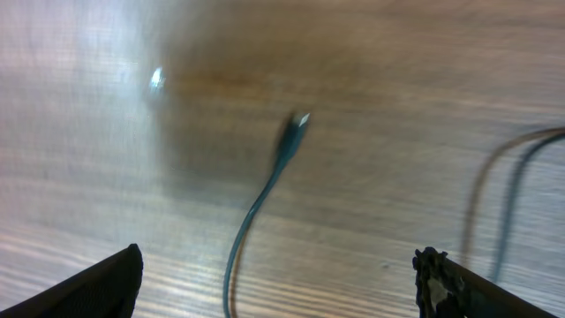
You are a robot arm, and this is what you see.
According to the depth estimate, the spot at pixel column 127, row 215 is 8.5 inches from the camera.
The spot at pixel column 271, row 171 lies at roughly 7.6 inches from the camera.
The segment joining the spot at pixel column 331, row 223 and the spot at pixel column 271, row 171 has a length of 2.1 inches.
